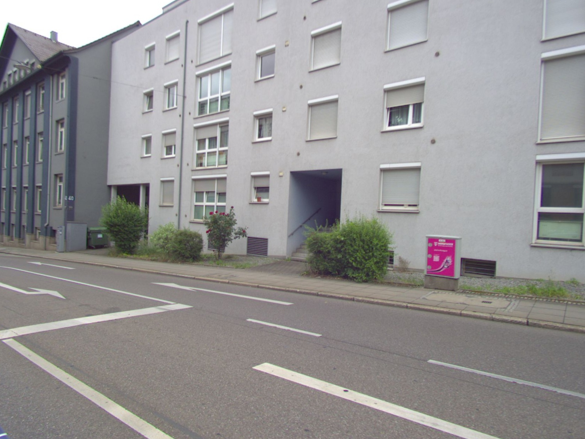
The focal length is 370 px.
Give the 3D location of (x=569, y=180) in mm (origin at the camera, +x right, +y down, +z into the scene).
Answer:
(7295, -1015, 10422)

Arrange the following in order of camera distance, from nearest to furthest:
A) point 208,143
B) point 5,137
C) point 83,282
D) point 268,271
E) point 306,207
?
point 83,282 → point 268,271 → point 306,207 → point 208,143 → point 5,137

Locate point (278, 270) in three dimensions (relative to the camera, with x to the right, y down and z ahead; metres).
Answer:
(-0.53, 1.78, 13.32)

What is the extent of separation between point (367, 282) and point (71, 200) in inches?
839

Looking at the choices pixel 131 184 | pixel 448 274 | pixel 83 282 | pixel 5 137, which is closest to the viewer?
pixel 448 274

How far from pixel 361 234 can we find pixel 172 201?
44.3 feet

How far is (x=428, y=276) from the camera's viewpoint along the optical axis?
11.6m

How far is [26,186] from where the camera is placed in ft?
93.2

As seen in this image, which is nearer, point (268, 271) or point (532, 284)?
point (532, 284)

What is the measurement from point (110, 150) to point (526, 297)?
82.9 ft

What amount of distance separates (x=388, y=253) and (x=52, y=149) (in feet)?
83.4

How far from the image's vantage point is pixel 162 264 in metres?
15.6

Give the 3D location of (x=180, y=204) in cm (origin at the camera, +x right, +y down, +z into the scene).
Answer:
(-619, -81, 2007)

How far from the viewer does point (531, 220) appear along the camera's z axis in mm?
10701

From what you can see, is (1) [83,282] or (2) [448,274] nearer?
(2) [448,274]

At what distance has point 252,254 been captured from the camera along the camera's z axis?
55.2ft

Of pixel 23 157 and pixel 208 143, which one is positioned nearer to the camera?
pixel 208 143

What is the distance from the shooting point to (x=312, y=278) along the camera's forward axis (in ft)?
37.1

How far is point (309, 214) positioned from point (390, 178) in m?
4.70

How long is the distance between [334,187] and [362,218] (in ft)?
25.3

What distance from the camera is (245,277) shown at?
11.7 m

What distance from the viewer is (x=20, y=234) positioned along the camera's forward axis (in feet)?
94.9

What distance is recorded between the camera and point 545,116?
35.1 feet
